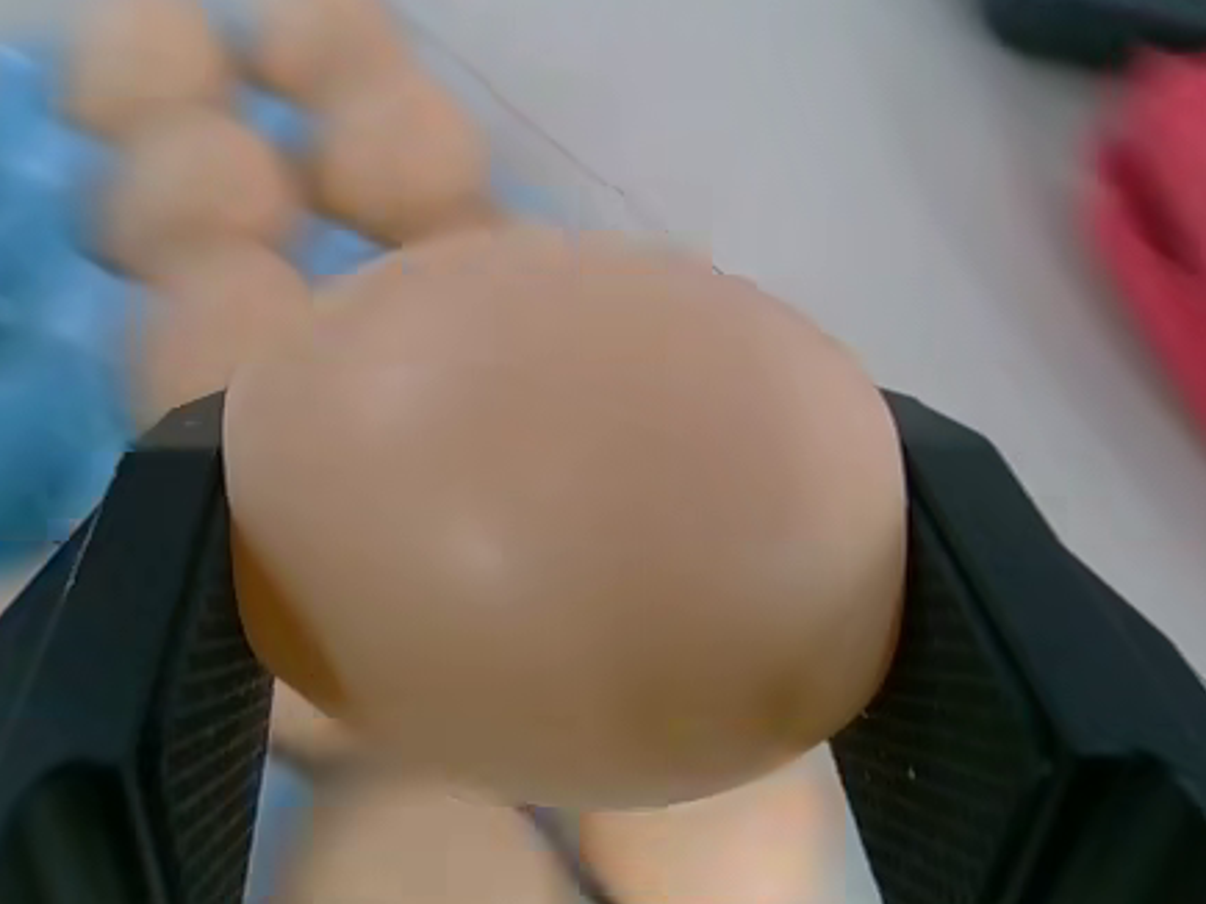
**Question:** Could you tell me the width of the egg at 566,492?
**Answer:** 45 mm

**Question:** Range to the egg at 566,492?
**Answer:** 68 mm

